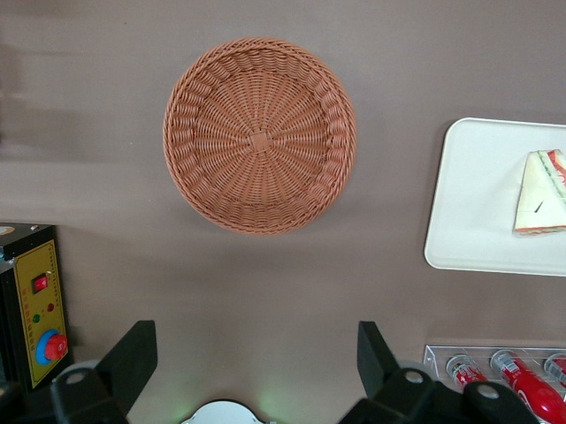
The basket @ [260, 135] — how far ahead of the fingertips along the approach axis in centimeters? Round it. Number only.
42
